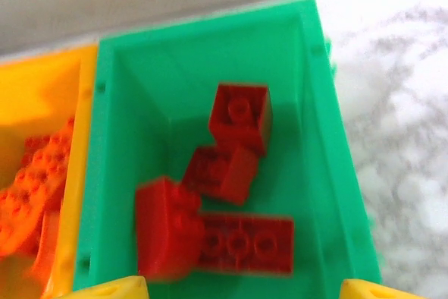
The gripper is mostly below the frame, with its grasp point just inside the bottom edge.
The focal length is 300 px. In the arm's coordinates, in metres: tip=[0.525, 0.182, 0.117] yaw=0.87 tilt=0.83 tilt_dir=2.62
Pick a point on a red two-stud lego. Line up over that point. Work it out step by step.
Red two-stud lego: pixel (169, 223)
Spot straight below the gripper: (273, 295)
Offset right in the image ≈ -0.046 m
Offset up in the image ≈ 0.032 m
Image right, in the arm's axes = (cos(yaw), sin(yaw)) = (cos(0.87), sin(0.87)) = (0.645, 0.764)
Image up, in the arm's axes = (-sin(yaw), cos(yaw)) = (-0.764, 0.645)
Move = offset right × image right + offset up × image up = -0.046 × (0.645, 0.764) + 0.032 × (-0.764, 0.645) = (-0.054, -0.015) m
Target = tip + move = (0.525, 0.182) + (-0.054, -0.015) = (0.471, 0.167) m
Length of the move = √((-0.054)² + (-0.015)²) = 0.056 m
Lined up before the move (within 0.02 m)? 0.056 ≥ 0.02, so no
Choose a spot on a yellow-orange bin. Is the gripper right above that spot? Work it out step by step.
Yellow-orange bin: pixel (46, 89)
Spot straight below the gripper: (273, 295)
Offset right in the image ≈ -0.134 m
Offset up in the image ≈ 0.120 m
Image right, in the arm's axes = (cos(yaw), sin(yaw)) = (cos(0.87), sin(0.87)) = (0.645, 0.764)
Image up, in the arm's axes = (-sin(yaw), cos(yaw)) = (-0.764, 0.645)
Move = offset right × image right + offset up × image up = -0.134 × (0.645, 0.764) + 0.120 × (-0.764, 0.645) = (-0.178, -0.025) m
Target = tip + move = (0.525, 0.182) + (-0.178, -0.025) = (0.347, 0.157) m
Length of the move = √((-0.178)² + (-0.025)²) = 0.180 m
Lined up (within 0.02 m)? 0.180 ≥ 0.02, so no
